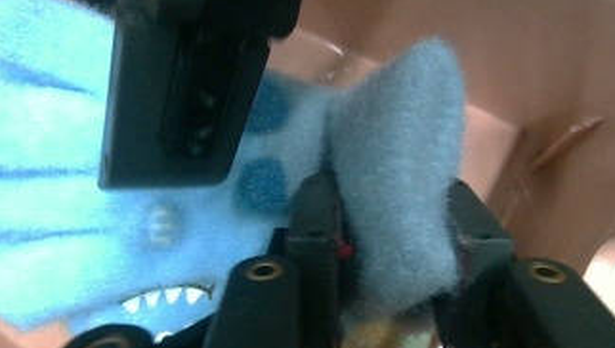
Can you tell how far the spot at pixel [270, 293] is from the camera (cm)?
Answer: 6.4 cm
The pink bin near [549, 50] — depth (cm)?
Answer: 12.3 cm
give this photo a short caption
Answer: gripper pinching fuzzy blue fabric
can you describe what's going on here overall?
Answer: a black gripper is holding a fold of fuzzy grey-blue fabric between its jaws. next to it is more soft blue material with darker blue spots and a row of white pointed teeth, like a cartoon creature. it all seems to be in or over a pinkish-brown container.
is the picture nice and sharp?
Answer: no, it's fairly soft and grainy.
